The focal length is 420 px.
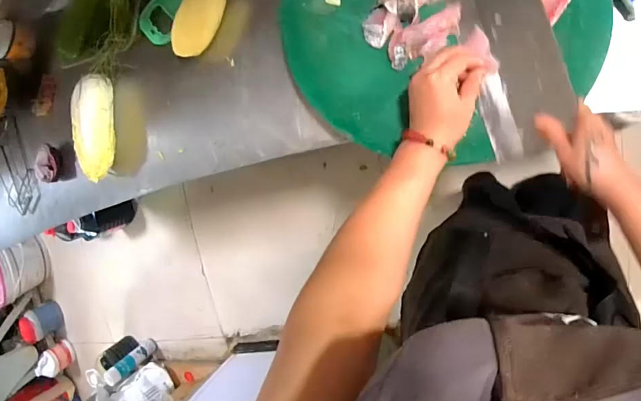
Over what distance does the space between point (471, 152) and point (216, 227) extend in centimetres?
135.4

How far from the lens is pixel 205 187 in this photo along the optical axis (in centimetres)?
161.0

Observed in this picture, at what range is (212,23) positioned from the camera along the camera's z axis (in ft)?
1.94

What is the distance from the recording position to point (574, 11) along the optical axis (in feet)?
1.35

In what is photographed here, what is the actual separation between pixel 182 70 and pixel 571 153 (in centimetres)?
58.5

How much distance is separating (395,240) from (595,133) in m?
0.23

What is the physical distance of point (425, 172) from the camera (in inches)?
16.35

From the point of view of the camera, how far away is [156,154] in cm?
69.9

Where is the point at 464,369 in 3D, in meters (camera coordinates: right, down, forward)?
(0.067, 0.082, 0.183)

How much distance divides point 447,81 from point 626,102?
0.27 m

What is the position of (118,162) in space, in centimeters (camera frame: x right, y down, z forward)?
(-38.7, -8.2, 72.9)

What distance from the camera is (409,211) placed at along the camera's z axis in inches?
15.72

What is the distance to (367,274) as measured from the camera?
36.0cm

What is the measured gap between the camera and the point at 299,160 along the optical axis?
1.50 metres

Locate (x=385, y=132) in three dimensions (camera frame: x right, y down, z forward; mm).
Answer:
(78, -83, 513)

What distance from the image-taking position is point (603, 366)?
16.0 cm
